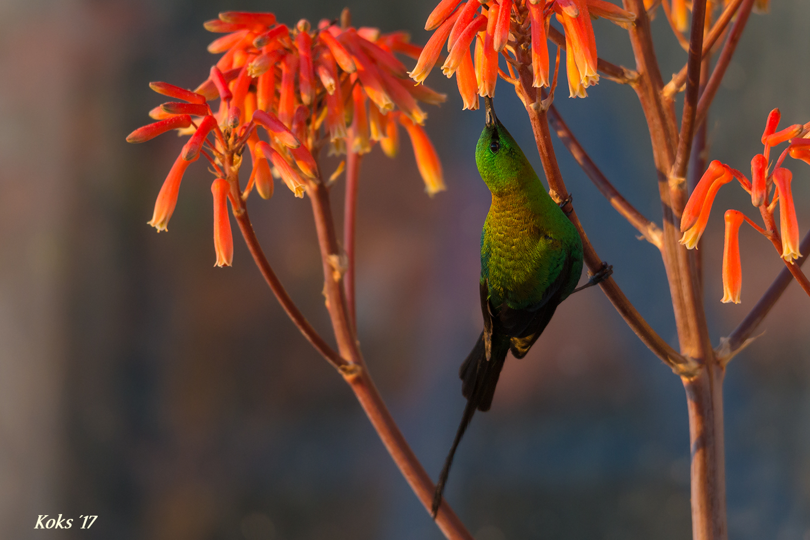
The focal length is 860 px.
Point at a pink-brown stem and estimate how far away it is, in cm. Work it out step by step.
Pixel: (350, 229)
Opposite edges: (350, 150), (355, 329)
Apparent size = √((355 - 350)² + (329 - 150)²) = 179 px
Physical size ≈ 9.9 cm
Distance from the camera = focal length · physical size / apparent size = 860 · 9.9 / 179 = 47.6 cm
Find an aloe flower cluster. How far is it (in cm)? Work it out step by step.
Pixel: (290, 111)
Opposite edges: (129, 140), (443, 94)
Apparent size = √((443 - 129)² + (140 - 94)²) = 317 px
Physical size ≈ 15.3 cm
Distance from the camera = focal length · physical size / apparent size = 860 · 15.3 / 317 = 41.5 cm
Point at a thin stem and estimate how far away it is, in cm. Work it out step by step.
Pixel: (588, 247)
Opposite edges: (520, 69), (678, 373)
Apparent size = √((678 - 520)² + (373 - 69)²) = 343 px
Physical size ≈ 14.1 cm
Distance from the camera = focal length · physical size / apparent size = 860 · 14.1 / 343 = 35.4 cm
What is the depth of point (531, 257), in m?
0.391
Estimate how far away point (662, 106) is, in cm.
37.9
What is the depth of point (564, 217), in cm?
38.4
